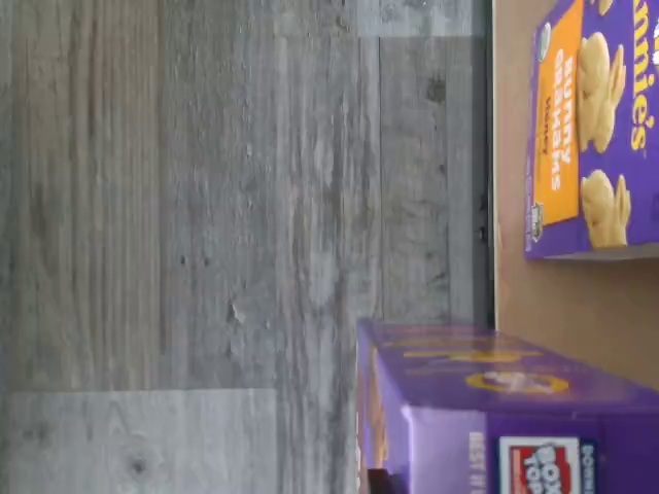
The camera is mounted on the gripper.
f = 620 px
How far does the spot at pixel [196, 307] lie from the point of view of this shot? No need to be exact.
=> 436 mm
Estimate how far from the lens the spot at pixel [614, 341] is. No need to be exact.
=> 368 mm
Depth to the spot at pixel [616, 100], please. No need to be exact.
=> 248 mm
